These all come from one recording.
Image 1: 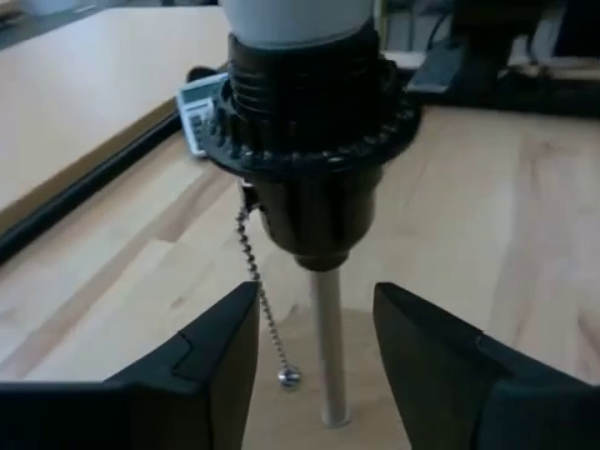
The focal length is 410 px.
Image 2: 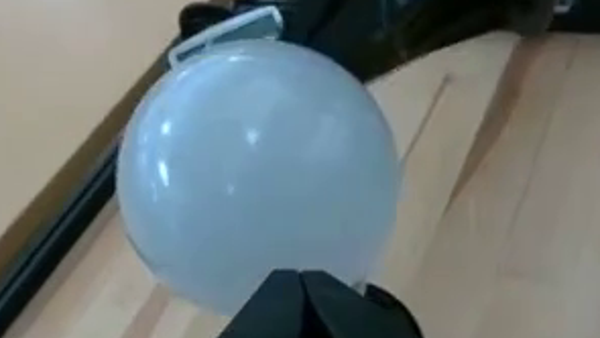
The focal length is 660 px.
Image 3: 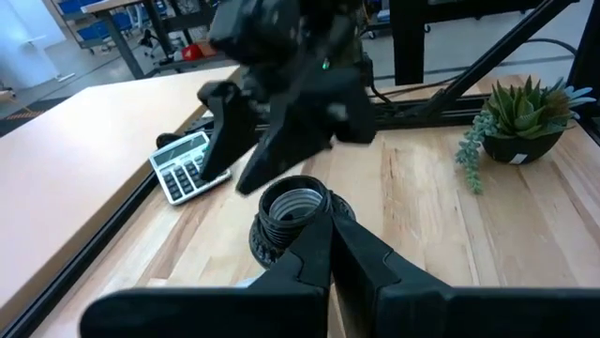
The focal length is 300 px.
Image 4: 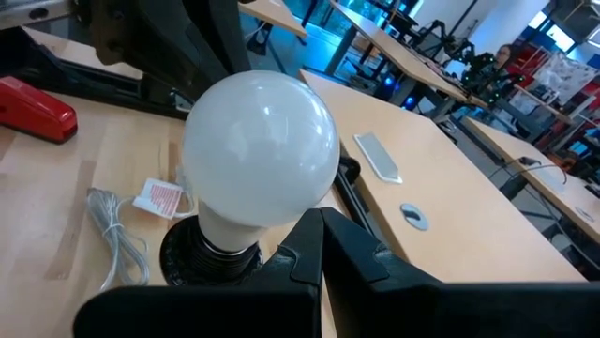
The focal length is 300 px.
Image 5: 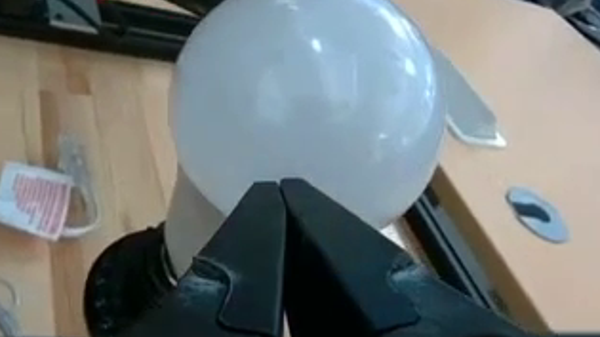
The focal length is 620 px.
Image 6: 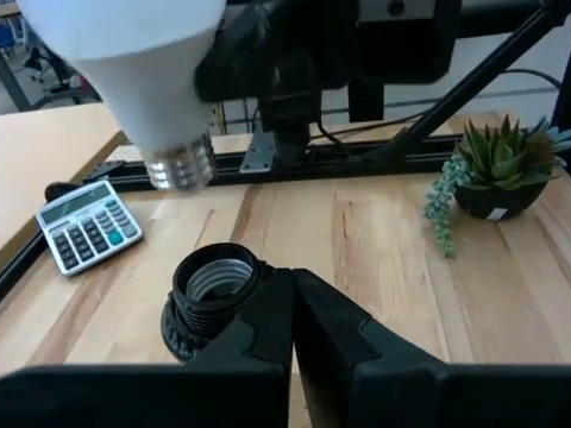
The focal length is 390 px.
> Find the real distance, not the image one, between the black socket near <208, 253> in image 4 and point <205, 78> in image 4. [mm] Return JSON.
{"estimate_mm": 79}
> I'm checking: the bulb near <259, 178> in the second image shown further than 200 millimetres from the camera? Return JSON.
{"estimate": false}
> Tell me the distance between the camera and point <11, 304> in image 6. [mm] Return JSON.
{"estimate_mm": 467}
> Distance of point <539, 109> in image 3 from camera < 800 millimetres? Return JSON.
{"estimate": true}
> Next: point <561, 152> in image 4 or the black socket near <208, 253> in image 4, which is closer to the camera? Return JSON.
{"estimate": "black socket near <208, 253> in image 4"}
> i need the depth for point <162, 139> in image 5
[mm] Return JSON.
{"estimate_mm": 540}
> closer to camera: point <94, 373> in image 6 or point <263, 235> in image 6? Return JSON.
{"estimate": "point <94, 373> in image 6"}
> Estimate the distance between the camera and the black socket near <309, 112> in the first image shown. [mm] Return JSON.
{"estimate_mm": 88}
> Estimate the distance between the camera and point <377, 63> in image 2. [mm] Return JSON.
{"estimate_mm": 173}
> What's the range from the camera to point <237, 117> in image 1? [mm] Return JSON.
{"estimate_mm": 92}
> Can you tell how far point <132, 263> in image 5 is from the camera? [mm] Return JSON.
{"estimate_mm": 163}
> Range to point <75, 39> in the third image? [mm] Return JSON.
{"estimate_mm": 4745}
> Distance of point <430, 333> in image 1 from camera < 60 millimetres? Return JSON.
{"estimate": false}
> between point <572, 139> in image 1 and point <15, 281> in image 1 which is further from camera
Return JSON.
{"estimate": "point <572, 139> in image 1"}
